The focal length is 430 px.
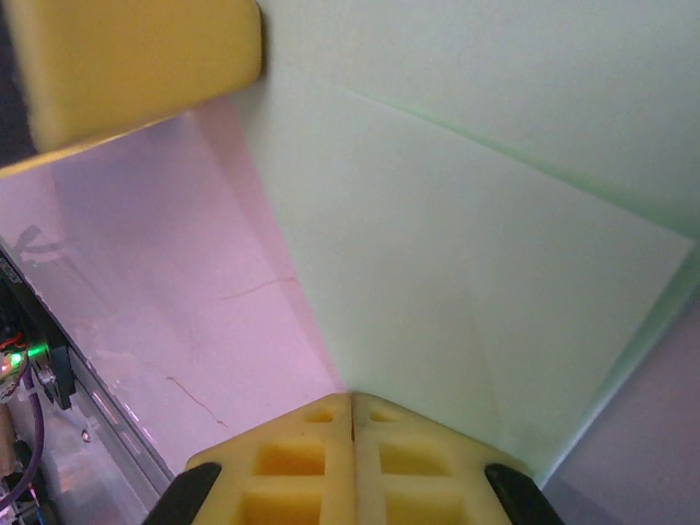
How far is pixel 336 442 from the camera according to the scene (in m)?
0.07

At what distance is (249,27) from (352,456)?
74mm

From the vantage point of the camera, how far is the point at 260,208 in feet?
0.32

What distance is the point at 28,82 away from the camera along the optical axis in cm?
5.8

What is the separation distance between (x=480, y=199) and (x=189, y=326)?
11.0 centimetres

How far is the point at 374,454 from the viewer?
6.7 cm

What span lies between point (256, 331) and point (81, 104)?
0.224 feet

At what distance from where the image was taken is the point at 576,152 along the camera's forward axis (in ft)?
0.17

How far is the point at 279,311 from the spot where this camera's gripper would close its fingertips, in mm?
30

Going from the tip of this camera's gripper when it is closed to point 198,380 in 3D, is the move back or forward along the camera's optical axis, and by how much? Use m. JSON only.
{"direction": "forward", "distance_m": 0.055}

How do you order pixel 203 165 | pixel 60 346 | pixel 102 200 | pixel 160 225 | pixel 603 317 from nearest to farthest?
1. pixel 603 317
2. pixel 203 165
3. pixel 160 225
4. pixel 102 200
5. pixel 60 346

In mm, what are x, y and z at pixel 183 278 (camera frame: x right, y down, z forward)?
(-52, 5, 134)

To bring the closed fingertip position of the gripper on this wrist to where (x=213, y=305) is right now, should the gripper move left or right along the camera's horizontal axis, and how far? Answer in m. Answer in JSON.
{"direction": "left", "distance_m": 0.041}

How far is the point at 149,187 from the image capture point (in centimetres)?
13.2

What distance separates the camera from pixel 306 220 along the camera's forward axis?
3.46 inches

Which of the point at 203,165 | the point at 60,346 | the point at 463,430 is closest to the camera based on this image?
the point at 463,430

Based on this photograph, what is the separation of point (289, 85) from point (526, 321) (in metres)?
0.06

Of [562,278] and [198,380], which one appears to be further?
[198,380]

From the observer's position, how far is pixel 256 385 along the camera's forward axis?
0.403ft

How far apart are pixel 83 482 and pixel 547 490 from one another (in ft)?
1.50

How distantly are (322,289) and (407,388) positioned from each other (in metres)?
0.03

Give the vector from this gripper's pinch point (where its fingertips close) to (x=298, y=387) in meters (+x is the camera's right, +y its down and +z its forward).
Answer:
(-0.014, -0.002, 0.014)

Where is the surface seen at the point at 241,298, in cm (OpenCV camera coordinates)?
(-2.8, 0.9, 11.4)

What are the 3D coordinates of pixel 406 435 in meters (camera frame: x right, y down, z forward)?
(0.010, 0.029, 0.073)

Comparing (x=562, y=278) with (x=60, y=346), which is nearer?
(x=562, y=278)

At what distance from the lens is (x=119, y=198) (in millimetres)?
150
